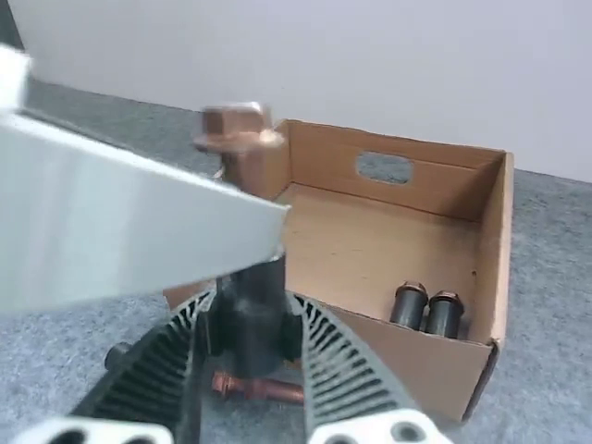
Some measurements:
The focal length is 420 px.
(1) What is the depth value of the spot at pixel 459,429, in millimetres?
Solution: roughly 208 millimetres
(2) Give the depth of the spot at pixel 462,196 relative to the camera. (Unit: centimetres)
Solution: roughly 33.6 centimetres
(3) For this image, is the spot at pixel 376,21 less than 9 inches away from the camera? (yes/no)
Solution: no
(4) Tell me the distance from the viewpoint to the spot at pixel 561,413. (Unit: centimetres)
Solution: roughly 21.2 centimetres
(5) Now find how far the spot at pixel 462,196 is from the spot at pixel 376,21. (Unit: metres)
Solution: roughly 0.186 metres
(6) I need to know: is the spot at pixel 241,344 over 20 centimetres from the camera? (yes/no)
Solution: no
